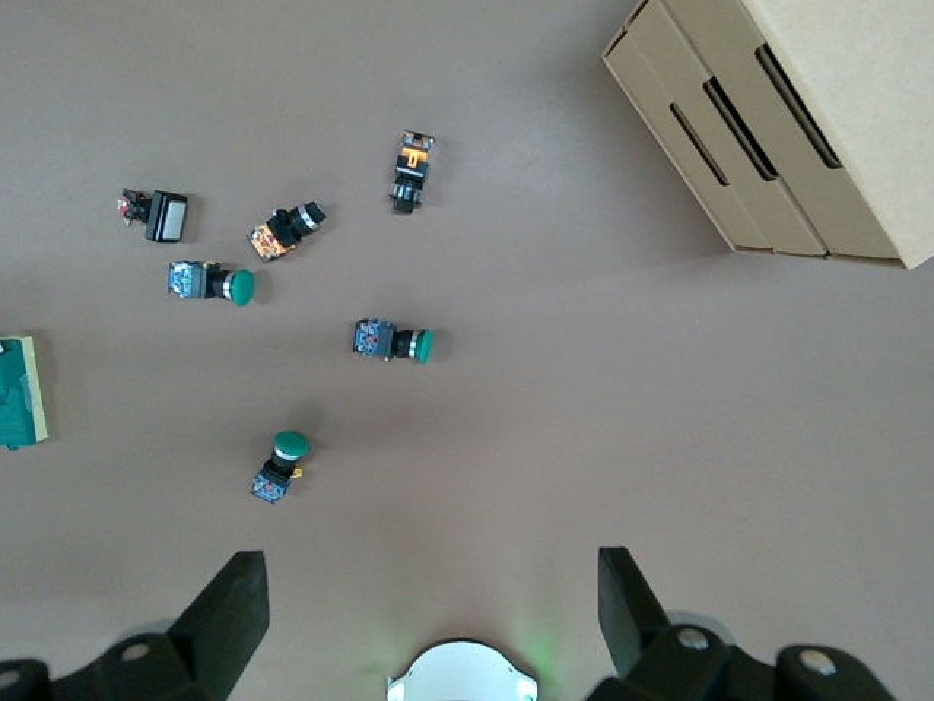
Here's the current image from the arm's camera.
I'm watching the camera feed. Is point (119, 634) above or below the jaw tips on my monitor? Below.
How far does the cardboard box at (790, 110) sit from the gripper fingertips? 0.351 meters.
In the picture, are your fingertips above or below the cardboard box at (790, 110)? Below.
